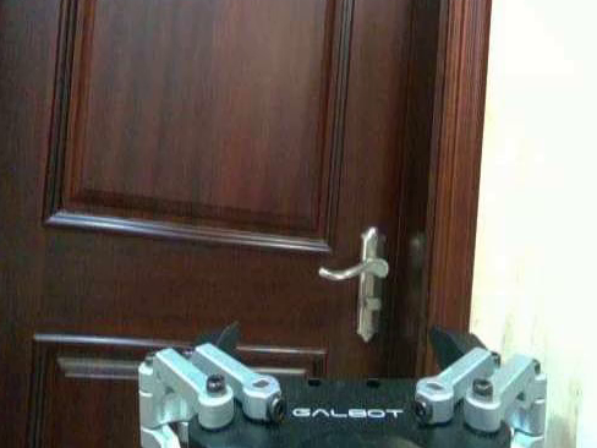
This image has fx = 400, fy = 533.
Question: How far into the scene is pixel 578,16, counting from the camera?
Answer: about 0.628 m

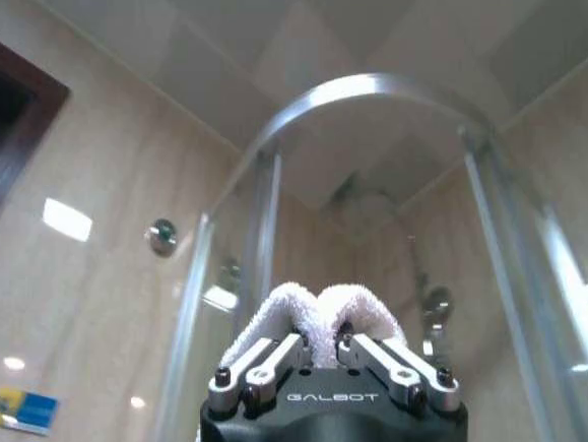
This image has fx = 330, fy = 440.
Question: How far into the scene is pixel 1,202, counting from the camera?
Answer: about 0.911 m

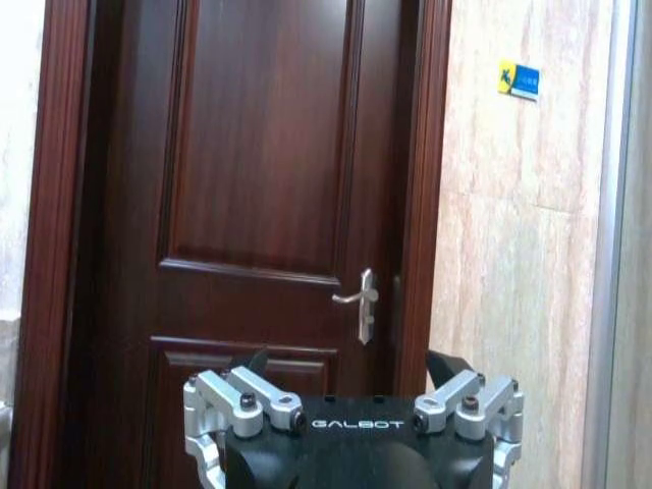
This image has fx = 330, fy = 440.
Question: How far into the scene is pixel 42,441, counting from the camera?
Answer: about 0.637 m

